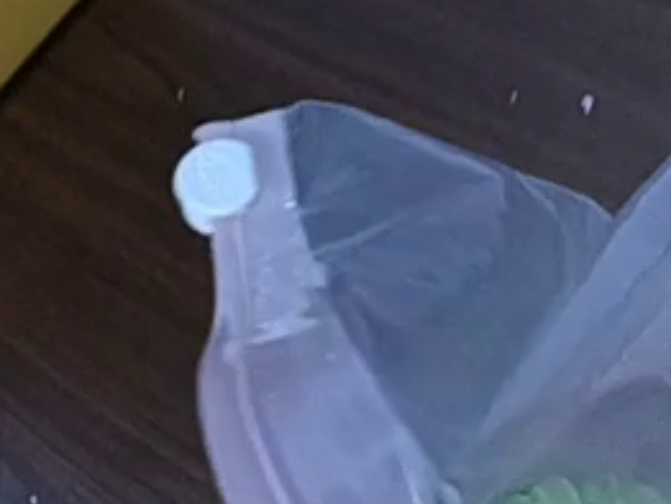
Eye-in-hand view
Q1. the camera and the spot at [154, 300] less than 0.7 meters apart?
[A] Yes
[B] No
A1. A

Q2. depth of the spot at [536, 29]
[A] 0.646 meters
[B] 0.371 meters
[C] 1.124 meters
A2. B

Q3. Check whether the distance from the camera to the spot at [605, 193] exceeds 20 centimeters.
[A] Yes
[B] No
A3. A

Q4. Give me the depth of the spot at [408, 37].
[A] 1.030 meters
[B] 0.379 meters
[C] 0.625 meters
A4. B

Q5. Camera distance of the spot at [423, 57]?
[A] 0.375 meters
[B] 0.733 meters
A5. A

